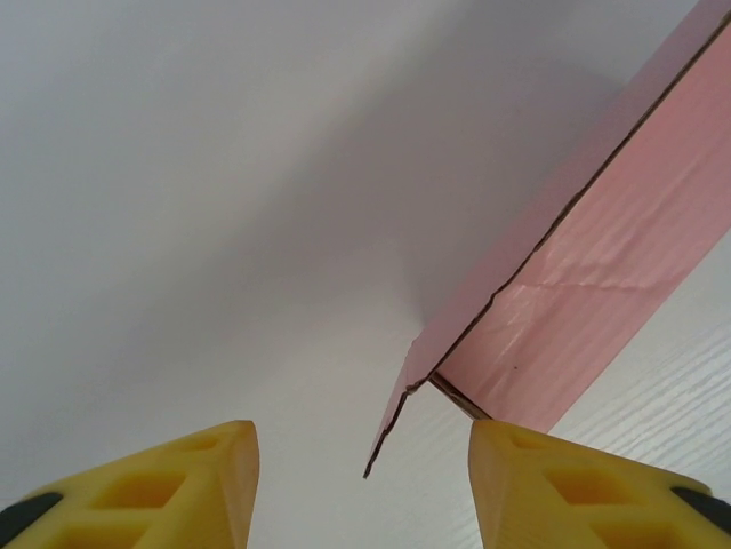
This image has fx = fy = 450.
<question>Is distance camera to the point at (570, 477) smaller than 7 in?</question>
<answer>Yes.</answer>
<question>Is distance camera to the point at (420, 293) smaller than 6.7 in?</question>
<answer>No.</answer>
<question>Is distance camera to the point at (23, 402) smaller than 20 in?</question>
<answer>Yes.</answer>
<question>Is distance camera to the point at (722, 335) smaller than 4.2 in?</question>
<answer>No.</answer>
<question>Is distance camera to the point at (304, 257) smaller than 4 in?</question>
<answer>No.</answer>
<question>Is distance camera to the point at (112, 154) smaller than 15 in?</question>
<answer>Yes.</answer>
